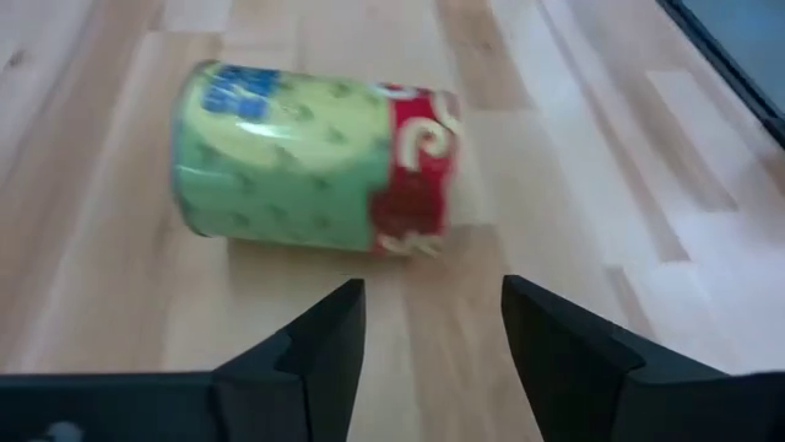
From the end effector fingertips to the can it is 5.3 centimetres.
